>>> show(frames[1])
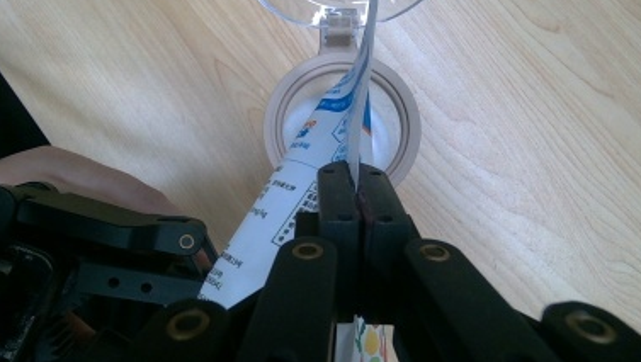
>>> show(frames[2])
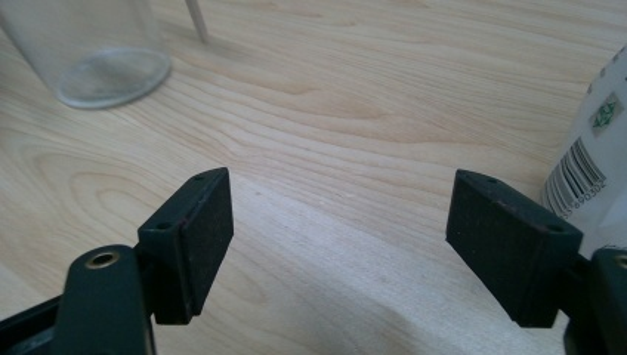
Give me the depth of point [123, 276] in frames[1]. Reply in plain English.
The camera is 119 mm from point [123, 276] in frames[1].
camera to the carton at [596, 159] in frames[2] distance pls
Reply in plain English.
The depth is 111 mm.
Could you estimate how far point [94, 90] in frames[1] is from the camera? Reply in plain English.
Depth: 279 mm.
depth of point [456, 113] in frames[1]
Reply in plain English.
The depth is 277 mm.
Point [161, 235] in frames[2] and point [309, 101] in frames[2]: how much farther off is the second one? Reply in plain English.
It's 141 mm farther away.
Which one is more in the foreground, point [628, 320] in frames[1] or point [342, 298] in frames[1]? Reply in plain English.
Point [342, 298] in frames[1], I think.
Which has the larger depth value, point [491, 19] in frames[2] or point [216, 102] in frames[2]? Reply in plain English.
Point [491, 19] in frames[2] sits farther back.
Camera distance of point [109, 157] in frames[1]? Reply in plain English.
Around 277 mm.
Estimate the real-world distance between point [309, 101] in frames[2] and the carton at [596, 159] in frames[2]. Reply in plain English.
Straight line: 145 mm.
